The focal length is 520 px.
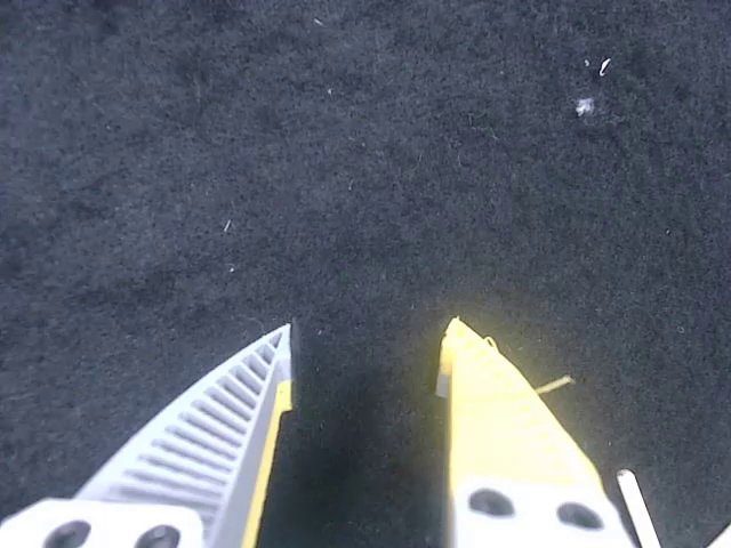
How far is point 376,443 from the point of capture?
0.487 ft

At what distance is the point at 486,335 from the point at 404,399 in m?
0.033

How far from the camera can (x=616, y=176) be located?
7.06 inches

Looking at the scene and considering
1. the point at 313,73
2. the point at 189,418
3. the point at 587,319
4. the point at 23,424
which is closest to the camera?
the point at 189,418

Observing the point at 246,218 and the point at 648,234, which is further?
the point at 648,234

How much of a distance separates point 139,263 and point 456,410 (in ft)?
0.278

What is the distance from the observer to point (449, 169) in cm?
15.9

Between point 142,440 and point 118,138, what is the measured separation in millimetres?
77

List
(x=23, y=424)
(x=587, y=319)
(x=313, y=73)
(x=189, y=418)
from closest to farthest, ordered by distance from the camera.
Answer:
(x=189, y=418)
(x=23, y=424)
(x=313, y=73)
(x=587, y=319)

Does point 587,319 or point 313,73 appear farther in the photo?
point 587,319

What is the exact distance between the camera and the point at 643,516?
6.94 inches

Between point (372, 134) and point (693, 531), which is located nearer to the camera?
point (372, 134)

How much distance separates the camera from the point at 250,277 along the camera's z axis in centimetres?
13.9

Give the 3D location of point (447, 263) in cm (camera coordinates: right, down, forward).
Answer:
(2.9, -0.1, 15.8)

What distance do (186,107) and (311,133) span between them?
0.033 m

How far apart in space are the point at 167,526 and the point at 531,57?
166 millimetres

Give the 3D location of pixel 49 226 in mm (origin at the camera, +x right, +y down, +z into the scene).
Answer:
(-73, -10, 126)

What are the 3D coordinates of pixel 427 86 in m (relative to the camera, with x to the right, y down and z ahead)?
(0.023, -0.055, 0.158)

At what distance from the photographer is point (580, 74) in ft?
0.577

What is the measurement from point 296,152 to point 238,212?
0.077 feet

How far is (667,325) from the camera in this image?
0.184 meters

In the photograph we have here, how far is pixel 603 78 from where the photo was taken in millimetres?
179

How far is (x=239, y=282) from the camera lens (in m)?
0.138
